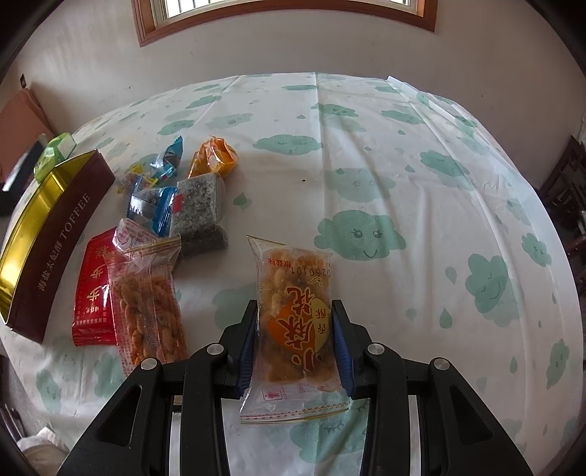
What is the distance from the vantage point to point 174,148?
0.19 m

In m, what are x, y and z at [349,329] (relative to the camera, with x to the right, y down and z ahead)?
(0.024, 0.035, 0.091)

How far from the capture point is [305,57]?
79.6 centimetres

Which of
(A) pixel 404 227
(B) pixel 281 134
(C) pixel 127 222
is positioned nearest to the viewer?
(C) pixel 127 222

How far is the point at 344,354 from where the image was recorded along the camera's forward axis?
79mm

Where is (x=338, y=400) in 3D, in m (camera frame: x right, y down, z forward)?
(0.024, 0.082, 0.100)

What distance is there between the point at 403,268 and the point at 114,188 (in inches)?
12.40

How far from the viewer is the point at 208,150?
167mm

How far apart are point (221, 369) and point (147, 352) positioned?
0.197ft

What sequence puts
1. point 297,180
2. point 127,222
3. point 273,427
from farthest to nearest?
point 297,180, point 127,222, point 273,427

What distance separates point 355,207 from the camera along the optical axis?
0.563 ft

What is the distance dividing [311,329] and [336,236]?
7.6 cm

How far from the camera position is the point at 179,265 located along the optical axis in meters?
0.15

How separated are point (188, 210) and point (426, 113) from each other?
15.75 inches

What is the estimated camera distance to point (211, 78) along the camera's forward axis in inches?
35.17

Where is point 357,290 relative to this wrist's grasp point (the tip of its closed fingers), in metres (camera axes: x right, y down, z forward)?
(0.039, -0.010, 0.005)

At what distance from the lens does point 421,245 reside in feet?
0.49

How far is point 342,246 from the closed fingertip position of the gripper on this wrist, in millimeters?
55

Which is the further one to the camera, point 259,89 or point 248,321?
point 259,89

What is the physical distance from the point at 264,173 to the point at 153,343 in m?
0.16

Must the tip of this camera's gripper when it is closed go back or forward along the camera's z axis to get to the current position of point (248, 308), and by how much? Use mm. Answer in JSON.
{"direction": "back", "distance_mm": 24}

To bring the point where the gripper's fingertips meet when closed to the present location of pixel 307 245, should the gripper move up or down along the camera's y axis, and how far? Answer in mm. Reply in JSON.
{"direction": "up", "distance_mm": 38}

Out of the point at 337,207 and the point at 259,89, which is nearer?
the point at 337,207

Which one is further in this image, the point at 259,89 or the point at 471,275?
the point at 259,89

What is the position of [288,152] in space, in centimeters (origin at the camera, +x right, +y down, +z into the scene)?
(-0.5, -9.7, 21.4)

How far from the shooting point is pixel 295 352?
0.311 ft

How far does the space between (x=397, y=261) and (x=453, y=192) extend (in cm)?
11.9
